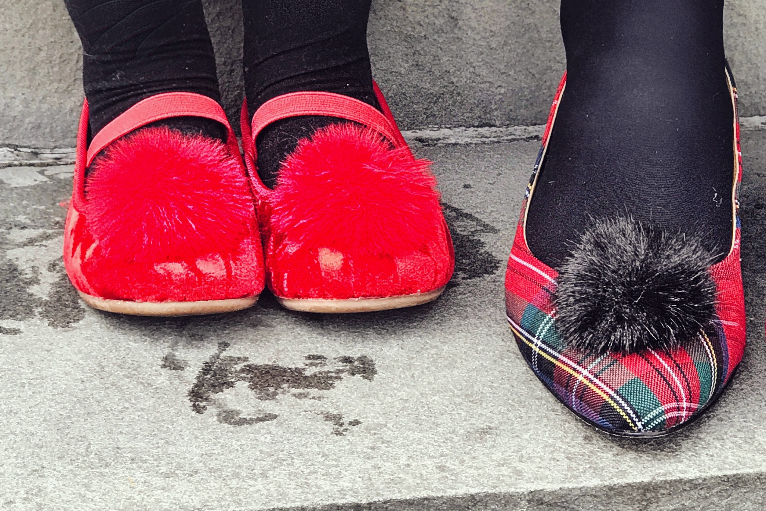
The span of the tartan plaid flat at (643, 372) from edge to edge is 3 inches.
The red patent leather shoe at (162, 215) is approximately 3 inches in width.
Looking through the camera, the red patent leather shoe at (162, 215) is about 24 inches away.
